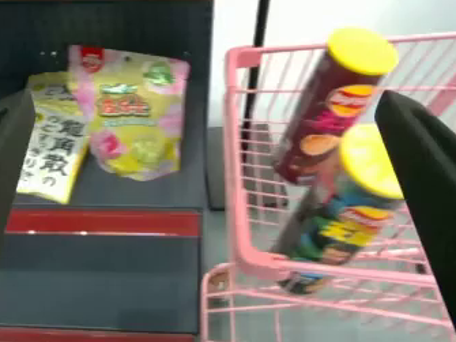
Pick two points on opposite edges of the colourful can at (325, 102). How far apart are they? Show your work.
Real span ≈ 20.8 cm
Edge pixels: (277, 172), (375, 33)
Span in pixels = √((375 - 277)² + (172 - 33)²) = 170 px
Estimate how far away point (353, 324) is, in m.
1.008
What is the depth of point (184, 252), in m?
1.030
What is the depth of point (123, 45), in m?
0.798
